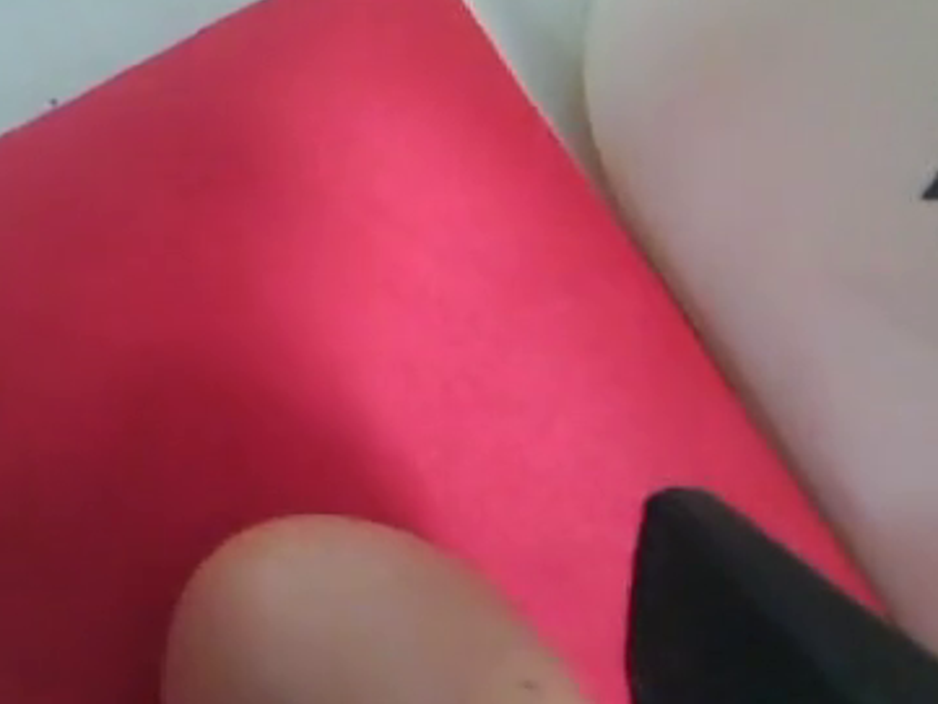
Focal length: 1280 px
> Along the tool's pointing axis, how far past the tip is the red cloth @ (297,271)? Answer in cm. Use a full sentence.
In the gripper's forward direction, the gap from the tips to the red cloth @ (297,271) measures 5.3 cm.
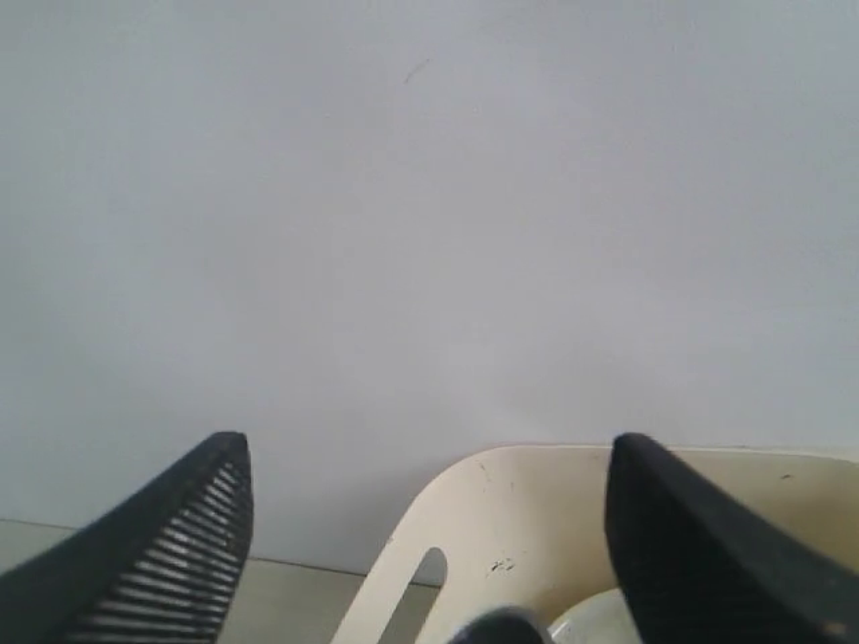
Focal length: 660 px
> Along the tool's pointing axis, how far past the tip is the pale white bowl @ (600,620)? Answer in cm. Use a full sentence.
In the gripper's forward direction, the gap from the tips to the pale white bowl @ (600,620) measures 18.2 cm.
